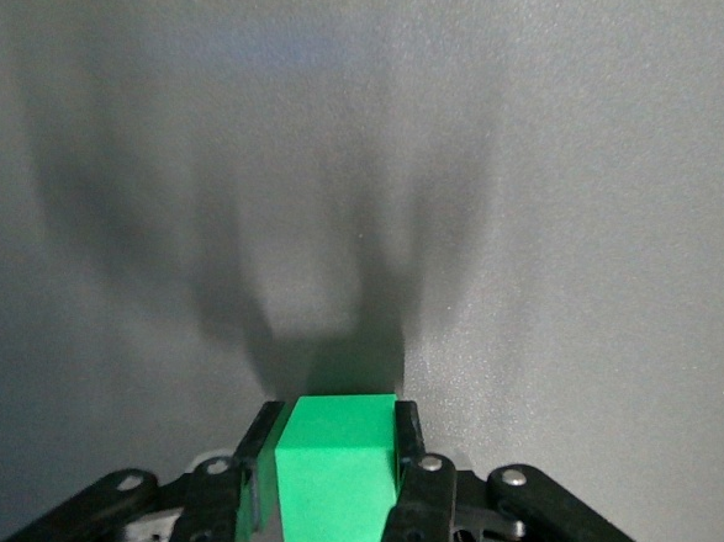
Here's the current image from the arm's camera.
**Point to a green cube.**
<337, 471>

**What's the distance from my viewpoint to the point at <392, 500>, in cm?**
About 13.5 centimeters

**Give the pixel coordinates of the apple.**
This photo doesn't show any apple.

